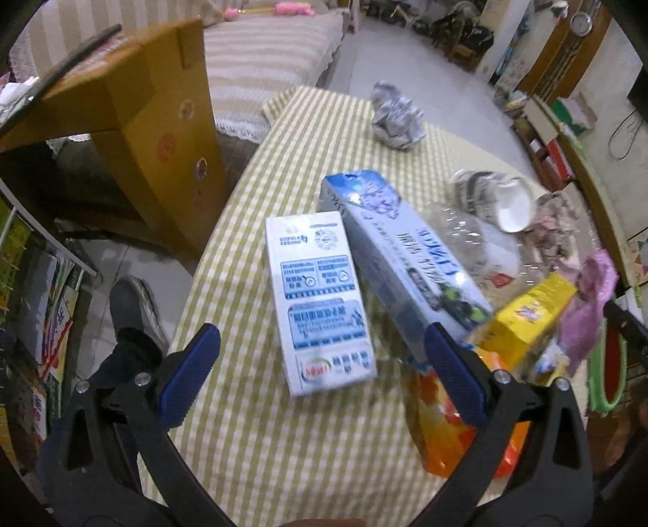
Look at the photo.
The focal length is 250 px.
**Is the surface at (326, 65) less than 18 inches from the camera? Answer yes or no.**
No.

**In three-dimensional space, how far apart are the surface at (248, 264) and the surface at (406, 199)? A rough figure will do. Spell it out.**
Six inches.

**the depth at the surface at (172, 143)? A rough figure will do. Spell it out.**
Six inches.

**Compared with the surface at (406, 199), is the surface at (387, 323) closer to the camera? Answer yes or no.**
Yes.

